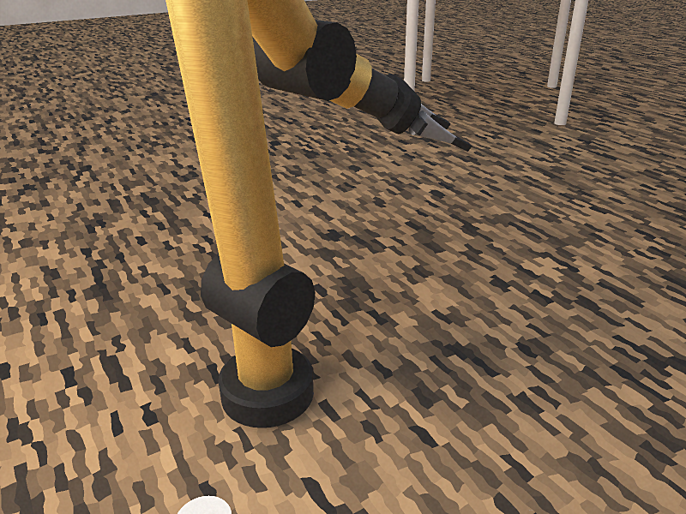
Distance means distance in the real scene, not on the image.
> From the point at (217, 313), how far is the point at (322, 467)? A rough figure will do.
18 cm.
> Let me know the depth of the point at (265, 355). A rough figure will do.
57 cm.
> Range to the point at (216, 294)? A rough figure will do.
55 cm.
